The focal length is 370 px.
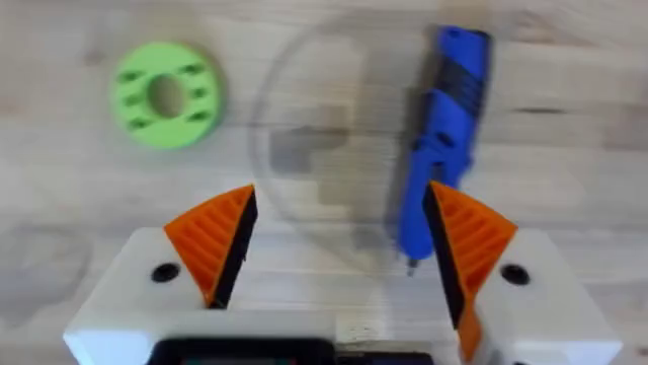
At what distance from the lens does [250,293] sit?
391 millimetres

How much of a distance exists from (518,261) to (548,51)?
0.950ft

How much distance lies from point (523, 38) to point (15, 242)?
521mm

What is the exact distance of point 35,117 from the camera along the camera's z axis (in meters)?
0.34

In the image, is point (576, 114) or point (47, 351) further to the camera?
point (47, 351)

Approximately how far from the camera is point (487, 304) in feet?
0.33

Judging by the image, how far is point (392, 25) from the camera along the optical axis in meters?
0.32

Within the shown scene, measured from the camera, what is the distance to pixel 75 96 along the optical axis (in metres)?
0.33

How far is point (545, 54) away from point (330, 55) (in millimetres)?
192

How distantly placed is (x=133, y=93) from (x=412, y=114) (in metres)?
0.25

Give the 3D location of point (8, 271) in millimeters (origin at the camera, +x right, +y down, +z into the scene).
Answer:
(-325, 96, 376)

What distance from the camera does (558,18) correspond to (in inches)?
12.74

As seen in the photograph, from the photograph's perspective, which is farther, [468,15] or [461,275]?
[468,15]

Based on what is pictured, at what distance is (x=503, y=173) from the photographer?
36.2 centimetres

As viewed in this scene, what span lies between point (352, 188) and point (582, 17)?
25.2cm

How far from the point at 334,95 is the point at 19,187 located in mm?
312

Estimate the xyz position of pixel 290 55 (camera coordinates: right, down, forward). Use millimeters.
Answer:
(-34, -108, 328)

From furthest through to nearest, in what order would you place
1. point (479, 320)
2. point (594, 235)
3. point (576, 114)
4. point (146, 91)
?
point (594, 235), point (576, 114), point (146, 91), point (479, 320)

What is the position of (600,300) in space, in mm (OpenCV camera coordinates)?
(300, 136, 407)

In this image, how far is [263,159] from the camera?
13.87 inches

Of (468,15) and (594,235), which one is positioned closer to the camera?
(468,15)

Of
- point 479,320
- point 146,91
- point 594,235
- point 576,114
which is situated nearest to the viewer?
point 479,320

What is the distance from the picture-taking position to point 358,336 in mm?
411
